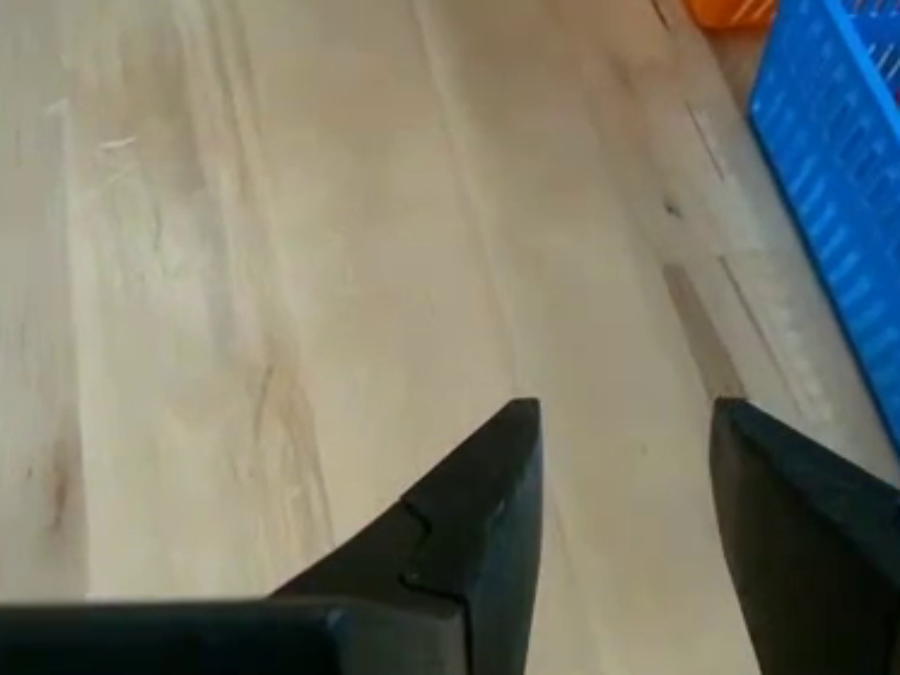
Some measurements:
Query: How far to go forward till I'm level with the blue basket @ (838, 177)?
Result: roughly 95 millimeters
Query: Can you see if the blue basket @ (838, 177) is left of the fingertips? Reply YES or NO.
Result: NO
